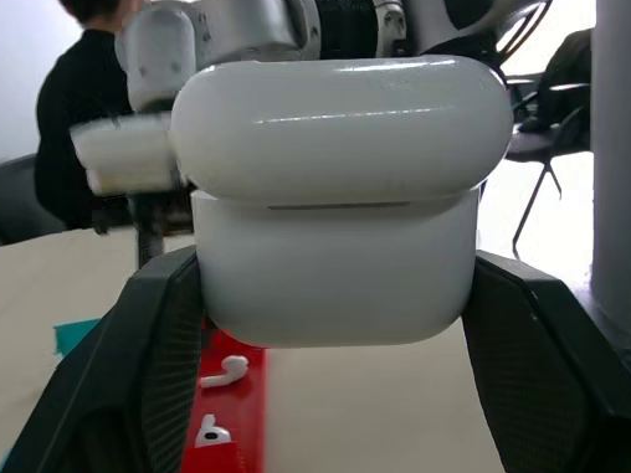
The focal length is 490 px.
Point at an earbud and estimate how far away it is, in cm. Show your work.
Position in the image: (235, 365)
Opposite edges: (209, 388), (245, 357)
Apparent size = √((245 - 209)² + (388 - 357)²) = 48 px
Actual size ≈ 2.9 cm
Depth = focal length × actual size / apparent size = 490 × 2.9 / 48 = 29.6 cm
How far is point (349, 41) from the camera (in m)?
0.305
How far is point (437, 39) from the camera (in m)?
0.306
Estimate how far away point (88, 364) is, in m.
0.063
